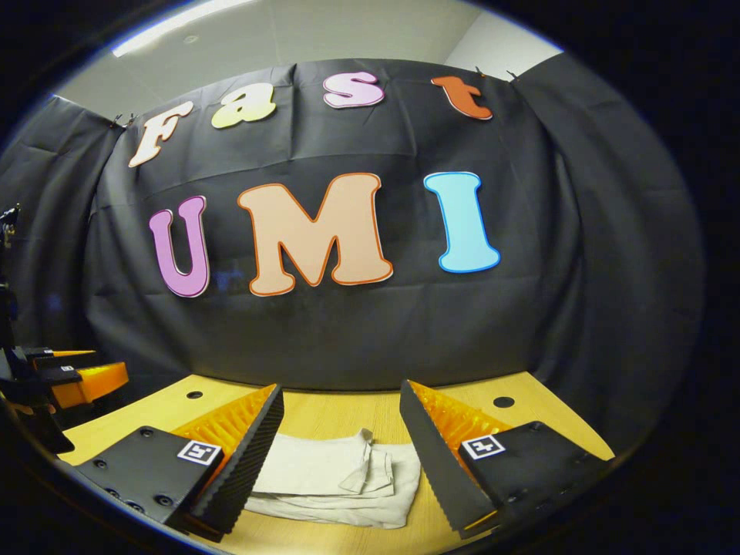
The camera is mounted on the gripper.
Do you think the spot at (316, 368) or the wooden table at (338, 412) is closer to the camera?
the wooden table at (338, 412)
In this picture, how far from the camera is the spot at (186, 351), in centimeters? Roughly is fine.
~58 centimeters
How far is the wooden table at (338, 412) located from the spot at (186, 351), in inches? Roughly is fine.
~20 inches
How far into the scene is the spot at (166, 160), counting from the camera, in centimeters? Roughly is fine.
~46 centimeters
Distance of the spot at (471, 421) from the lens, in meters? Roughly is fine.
~0.09 meters
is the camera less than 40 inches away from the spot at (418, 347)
yes
